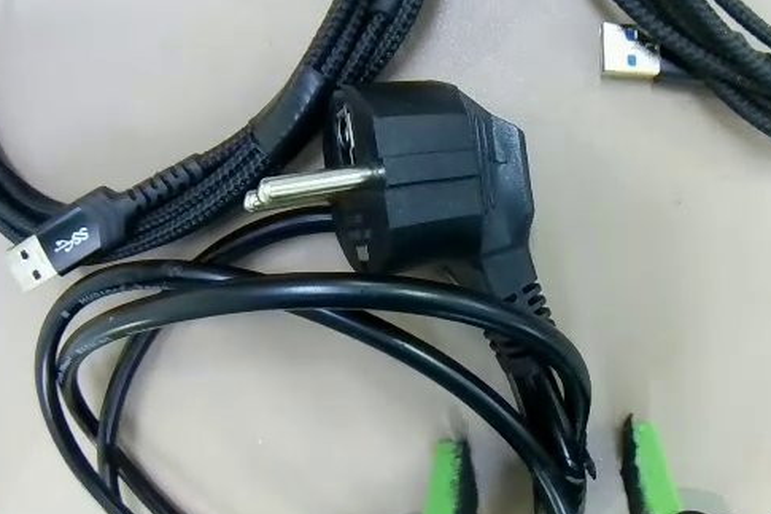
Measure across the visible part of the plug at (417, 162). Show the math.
Real span: about 3.6 cm
Opposite edges: (392, 271), (436, 84)
Apparent span = sqrt((436 - 392)^2 + (271 - 84)^2) = 192 px
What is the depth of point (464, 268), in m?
0.115
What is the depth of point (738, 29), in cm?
11.1
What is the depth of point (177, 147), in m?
0.127
